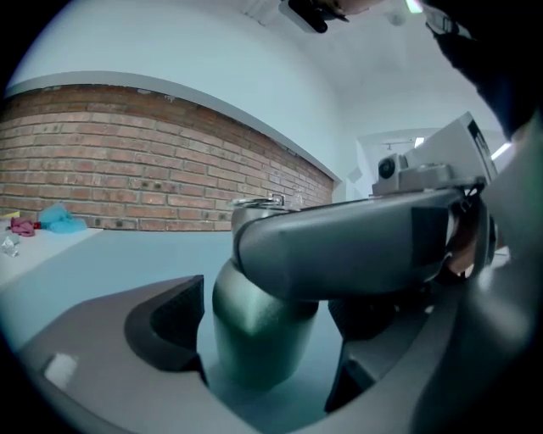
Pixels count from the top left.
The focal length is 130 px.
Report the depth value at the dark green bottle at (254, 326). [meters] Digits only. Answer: 0.073
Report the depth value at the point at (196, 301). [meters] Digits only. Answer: 0.086
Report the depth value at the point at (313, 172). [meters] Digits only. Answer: 1.247
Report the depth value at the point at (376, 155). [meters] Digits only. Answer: 2.770
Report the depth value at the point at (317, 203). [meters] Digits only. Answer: 1.344
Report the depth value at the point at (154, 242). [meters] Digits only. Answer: 0.353
